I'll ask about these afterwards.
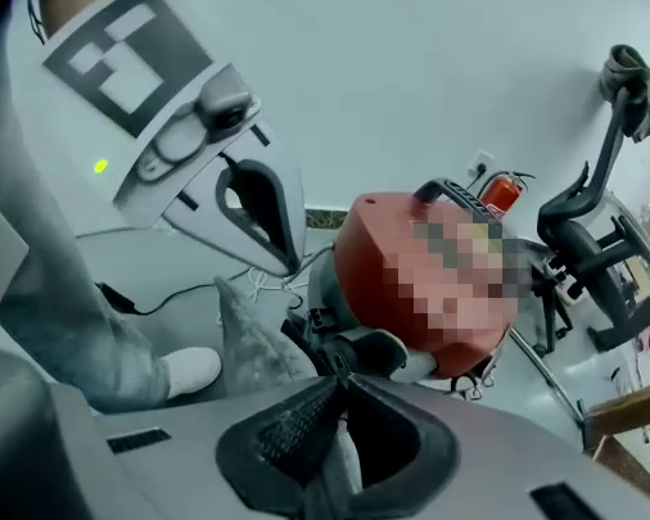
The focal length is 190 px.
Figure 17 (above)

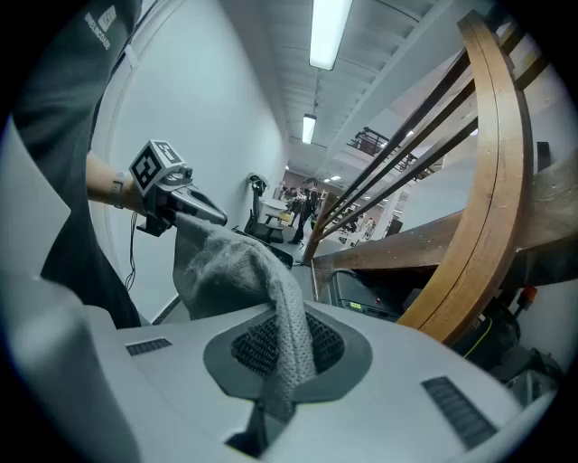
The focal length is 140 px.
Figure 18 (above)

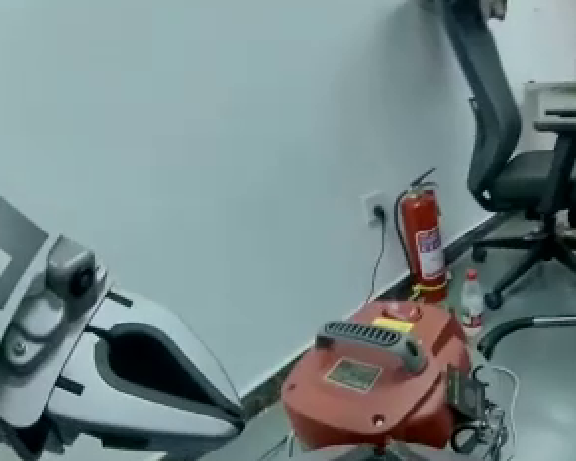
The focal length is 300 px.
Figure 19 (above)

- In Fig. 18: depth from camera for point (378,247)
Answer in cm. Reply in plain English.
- Looks like 79.5 cm.
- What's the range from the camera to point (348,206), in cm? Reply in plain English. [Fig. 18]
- It's about 134.4 cm away.
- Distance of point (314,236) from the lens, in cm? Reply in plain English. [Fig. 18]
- 230.6 cm.
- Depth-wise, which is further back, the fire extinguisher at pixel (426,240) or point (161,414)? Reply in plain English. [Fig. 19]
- The fire extinguisher at pixel (426,240) is the more distant one.
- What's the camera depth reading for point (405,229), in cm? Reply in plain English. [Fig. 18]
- I'd say 202.9 cm.
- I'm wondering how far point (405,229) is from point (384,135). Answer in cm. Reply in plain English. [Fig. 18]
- Roughly 313.4 cm in a straight line.
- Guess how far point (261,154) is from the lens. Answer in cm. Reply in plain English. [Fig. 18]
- Looks like 197.3 cm.
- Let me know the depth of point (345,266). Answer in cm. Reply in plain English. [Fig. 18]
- Close to 117.2 cm.
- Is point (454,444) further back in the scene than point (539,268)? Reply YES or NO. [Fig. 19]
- NO.
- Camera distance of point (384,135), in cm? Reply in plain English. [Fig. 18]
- Around 309.4 cm.
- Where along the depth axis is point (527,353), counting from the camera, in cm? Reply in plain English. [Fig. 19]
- The depth is 64.9 cm.
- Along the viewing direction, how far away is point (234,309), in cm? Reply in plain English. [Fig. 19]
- Its depth is about 86.0 cm.
